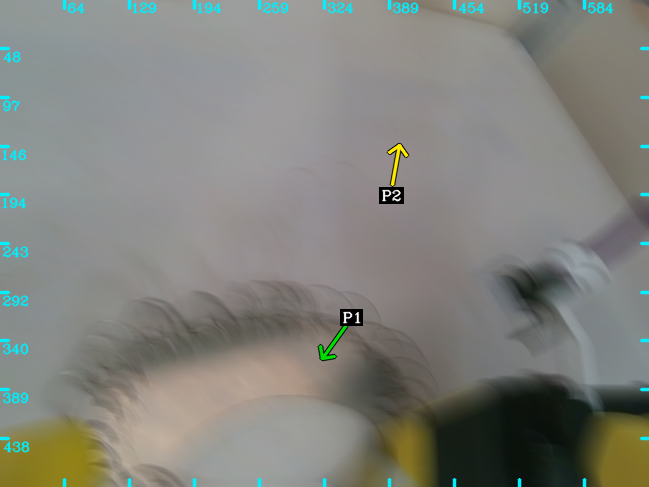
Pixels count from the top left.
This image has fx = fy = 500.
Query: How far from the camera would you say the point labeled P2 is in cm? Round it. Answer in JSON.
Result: {"answer_cm": 44}
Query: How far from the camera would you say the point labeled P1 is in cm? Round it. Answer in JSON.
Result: {"answer_cm": 29}
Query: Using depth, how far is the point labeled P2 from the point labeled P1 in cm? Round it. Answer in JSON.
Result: {"answer_cm": 22}
